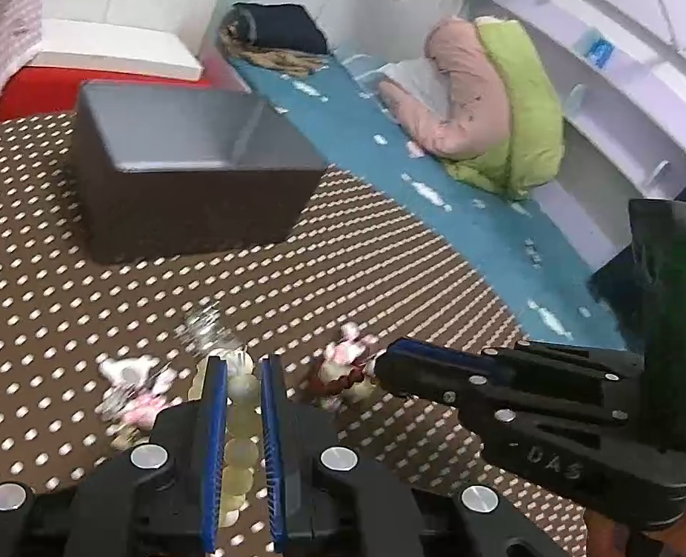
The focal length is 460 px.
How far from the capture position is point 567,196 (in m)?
1.74

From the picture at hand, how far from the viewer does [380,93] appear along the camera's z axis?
163.8cm

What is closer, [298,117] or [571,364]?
[571,364]

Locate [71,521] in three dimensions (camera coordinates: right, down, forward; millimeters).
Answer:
(-40, 39, 55)

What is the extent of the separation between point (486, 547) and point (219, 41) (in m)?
1.63

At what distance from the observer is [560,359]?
0.701 ft

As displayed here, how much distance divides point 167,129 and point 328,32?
5.673 ft

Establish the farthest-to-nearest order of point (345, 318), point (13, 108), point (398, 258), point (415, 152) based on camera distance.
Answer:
1. point (415, 152)
2. point (13, 108)
3. point (398, 258)
4. point (345, 318)

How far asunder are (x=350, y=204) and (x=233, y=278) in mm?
168

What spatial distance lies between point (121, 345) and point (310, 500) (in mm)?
173

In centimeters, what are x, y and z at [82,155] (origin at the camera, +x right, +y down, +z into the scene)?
(-14.8, -7.1, 22.7)

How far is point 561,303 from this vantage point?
1.29m

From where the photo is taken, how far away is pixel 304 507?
2.66 inches

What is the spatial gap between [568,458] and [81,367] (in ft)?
0.68

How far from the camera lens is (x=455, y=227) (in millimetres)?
1233

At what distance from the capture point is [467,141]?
145.4 cm

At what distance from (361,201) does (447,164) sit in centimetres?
119.8

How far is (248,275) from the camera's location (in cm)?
28.8

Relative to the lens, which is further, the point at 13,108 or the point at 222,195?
the point at 13,108

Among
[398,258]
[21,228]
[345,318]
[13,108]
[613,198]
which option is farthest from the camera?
[613,198]

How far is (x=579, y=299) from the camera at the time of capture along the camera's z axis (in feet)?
4.56

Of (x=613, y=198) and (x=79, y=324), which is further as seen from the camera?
(x=613, y=198)

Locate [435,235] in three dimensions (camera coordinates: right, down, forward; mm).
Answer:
(96, -42, 461)
